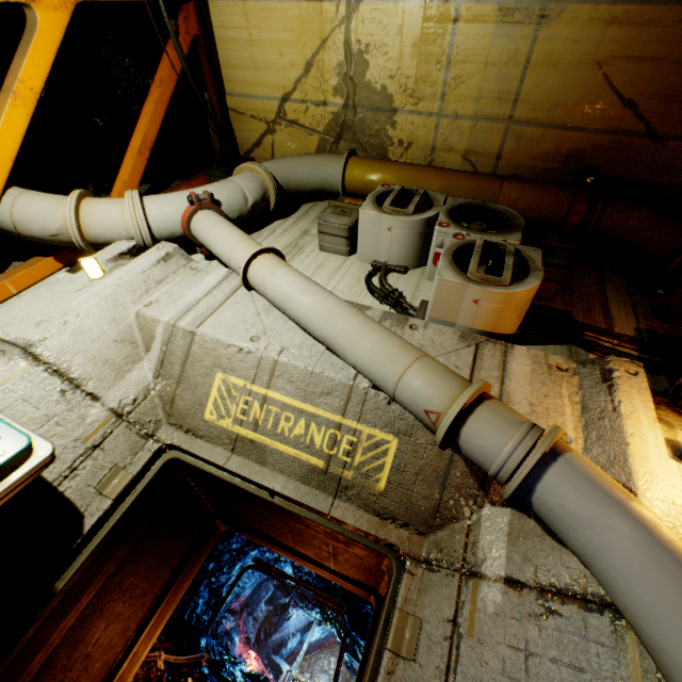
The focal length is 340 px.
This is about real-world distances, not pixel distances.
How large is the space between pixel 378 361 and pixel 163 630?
496 inches

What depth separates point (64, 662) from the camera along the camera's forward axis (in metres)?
2.36

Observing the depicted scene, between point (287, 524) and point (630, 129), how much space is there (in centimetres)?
555

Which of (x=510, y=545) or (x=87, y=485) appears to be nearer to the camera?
(x=510, y=545)

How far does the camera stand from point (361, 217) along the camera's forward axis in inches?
144

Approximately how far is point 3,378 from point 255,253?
196 cm

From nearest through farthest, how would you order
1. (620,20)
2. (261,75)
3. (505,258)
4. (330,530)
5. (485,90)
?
1. (330,530)
2. (505,258)
3. (620,20)
4. (485,90)
5. (261,75)

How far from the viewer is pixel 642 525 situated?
135 cm

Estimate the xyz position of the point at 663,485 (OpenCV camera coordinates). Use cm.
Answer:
(168, 75, 177)

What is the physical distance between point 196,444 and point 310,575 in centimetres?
1463

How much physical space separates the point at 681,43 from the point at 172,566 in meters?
7.09

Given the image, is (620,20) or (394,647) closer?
(394,647)

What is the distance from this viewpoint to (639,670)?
4.34 feet

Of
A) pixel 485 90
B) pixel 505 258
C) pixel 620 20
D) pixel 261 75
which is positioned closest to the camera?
pixel 505 258

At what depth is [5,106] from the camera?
310cm

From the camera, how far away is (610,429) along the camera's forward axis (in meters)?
2.05

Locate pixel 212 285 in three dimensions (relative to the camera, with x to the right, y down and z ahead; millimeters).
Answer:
(-1207, -526, 3205)

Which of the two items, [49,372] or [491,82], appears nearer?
[49,372]

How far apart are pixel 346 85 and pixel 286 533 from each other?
553cm

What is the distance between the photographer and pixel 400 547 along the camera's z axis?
2162 mm

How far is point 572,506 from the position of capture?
1.47 m

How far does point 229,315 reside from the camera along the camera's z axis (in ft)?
9.51

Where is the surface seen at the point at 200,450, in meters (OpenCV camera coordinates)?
(-1.08, 0.84, 2.62)
